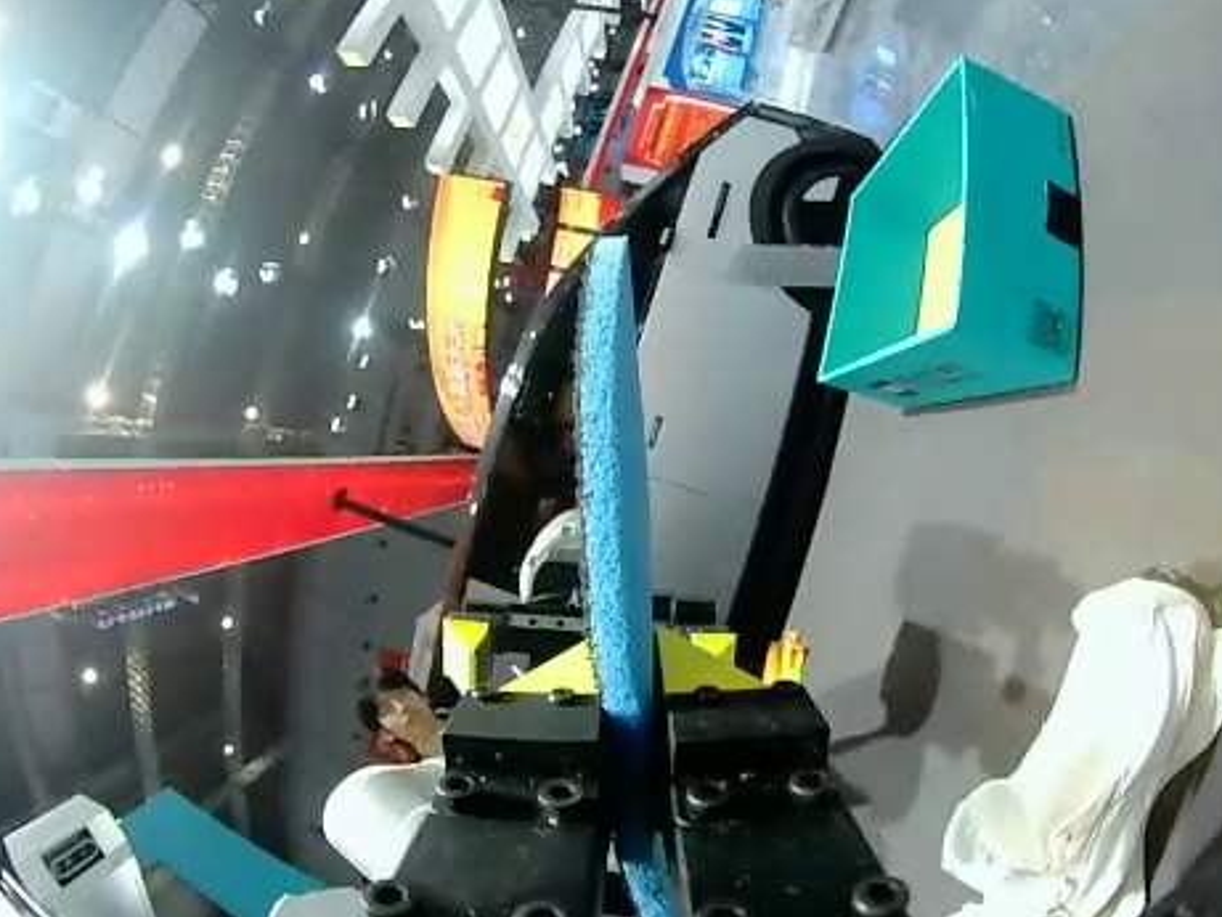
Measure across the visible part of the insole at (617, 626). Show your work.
Real size ≈ 1.1 cm
Edges: (590, 629), (653, 624)
Size in pixels = sqrt((653 - 590)^2 + (629 - 624)^2) = 63 px
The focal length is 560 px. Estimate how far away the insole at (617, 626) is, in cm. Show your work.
Distance = focal length * real size / size in pixels = 560 * 1.1 / 63 = 9.8 cm
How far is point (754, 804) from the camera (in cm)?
7.2
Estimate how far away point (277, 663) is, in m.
6.013
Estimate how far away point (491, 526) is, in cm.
276.8
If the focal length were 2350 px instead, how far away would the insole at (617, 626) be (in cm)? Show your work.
Distance = focal length * real size / size in pixels = 2350 * 1.1 / 63 = 41.0 cm
